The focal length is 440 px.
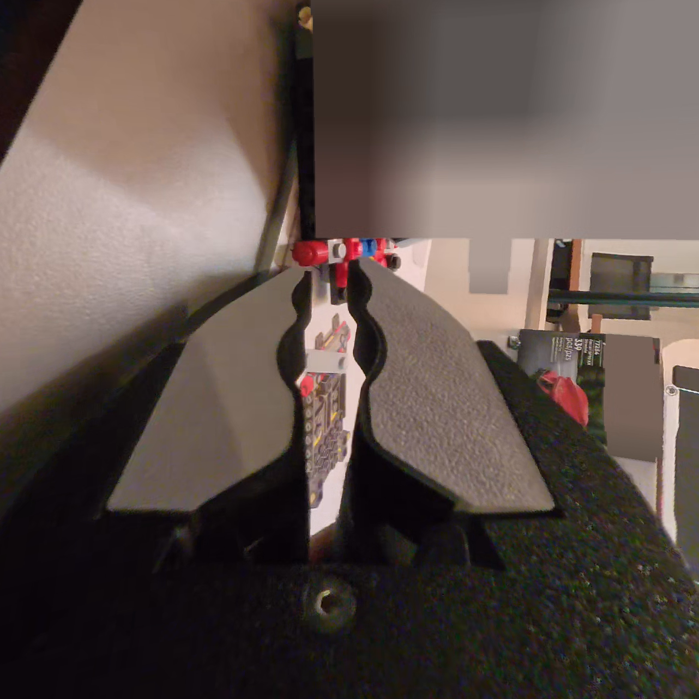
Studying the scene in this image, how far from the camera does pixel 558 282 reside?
184.1 centimetres

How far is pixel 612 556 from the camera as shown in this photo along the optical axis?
6.2 cm

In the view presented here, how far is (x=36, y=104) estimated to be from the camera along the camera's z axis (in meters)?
0.073

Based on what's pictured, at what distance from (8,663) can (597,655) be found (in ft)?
0.208

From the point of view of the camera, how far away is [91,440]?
0.244 feet

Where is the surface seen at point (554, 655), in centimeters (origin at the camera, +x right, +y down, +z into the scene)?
(2.1, 3.1, 5.0)

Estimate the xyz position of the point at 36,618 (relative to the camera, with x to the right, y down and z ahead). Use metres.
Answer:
(-0.037, 0.031, 0.055)

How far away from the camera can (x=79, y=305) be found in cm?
8.5

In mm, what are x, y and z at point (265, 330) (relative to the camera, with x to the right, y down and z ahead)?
(-19, -5, 98)

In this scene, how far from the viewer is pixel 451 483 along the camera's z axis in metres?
0.070

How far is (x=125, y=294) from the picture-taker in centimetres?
9.3

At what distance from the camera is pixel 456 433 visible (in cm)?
7.7

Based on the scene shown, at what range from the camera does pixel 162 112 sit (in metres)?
0.093

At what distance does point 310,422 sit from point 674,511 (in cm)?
54.9
